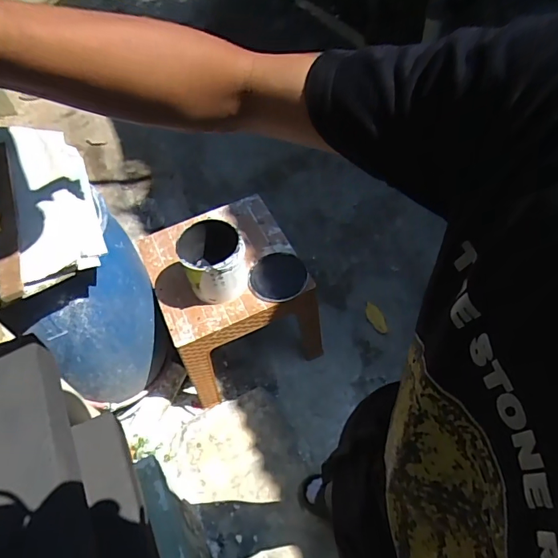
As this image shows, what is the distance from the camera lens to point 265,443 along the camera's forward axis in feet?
4.956

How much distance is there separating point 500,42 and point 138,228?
2.223 meters

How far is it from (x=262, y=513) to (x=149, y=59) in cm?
141.8

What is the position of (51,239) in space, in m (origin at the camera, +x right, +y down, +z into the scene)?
(-0.502, -0.086, 0.974)

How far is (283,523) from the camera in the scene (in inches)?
54.45

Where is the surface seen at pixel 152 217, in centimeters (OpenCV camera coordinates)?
(-66.9, -32.6, 233.2)

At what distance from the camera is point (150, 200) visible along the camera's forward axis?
95.63 inches

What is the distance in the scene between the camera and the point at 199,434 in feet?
5.019

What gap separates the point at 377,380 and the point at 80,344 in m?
1.068

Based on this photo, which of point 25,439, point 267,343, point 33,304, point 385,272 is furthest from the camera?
point 385,272

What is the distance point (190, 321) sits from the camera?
1332mm

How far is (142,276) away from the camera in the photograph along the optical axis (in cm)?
135.5

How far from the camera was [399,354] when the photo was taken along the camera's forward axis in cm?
175.0

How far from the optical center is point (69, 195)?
1.072 metres

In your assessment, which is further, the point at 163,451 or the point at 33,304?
the point at 163,451

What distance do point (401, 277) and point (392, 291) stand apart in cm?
8.3

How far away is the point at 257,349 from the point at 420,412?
148.6cm

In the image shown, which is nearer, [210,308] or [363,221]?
[210,308]

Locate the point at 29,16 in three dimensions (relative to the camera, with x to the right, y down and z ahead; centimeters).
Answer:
(-13.7, -14.4, 24.3)

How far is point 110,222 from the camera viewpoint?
1150 mm

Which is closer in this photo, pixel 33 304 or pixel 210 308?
pixel 33 304

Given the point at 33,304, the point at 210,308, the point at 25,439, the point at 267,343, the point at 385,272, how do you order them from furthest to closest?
the point at 385,272, the point at 267,343, the point at 210,308, the point at 33,304, the point at 25,439

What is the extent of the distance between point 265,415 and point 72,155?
3.336 ft
